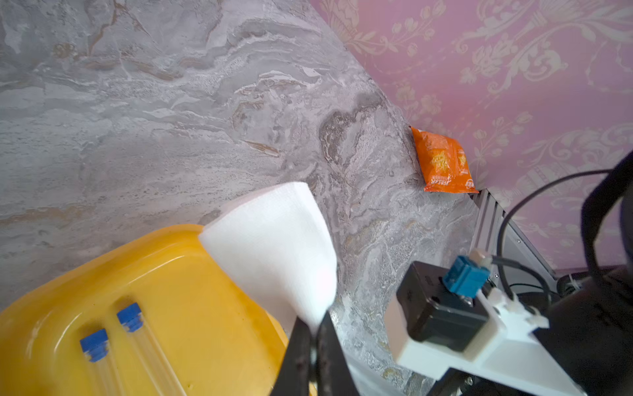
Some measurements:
If arms enter from the left and right edges of the photo and the nearer arm always does the grasp, should the right arm take the test tube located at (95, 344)?
no
Imagine wiping the image blank with a sideways stroke beginning at the right border. Does the test tube vanish ahead of the centre point?
no
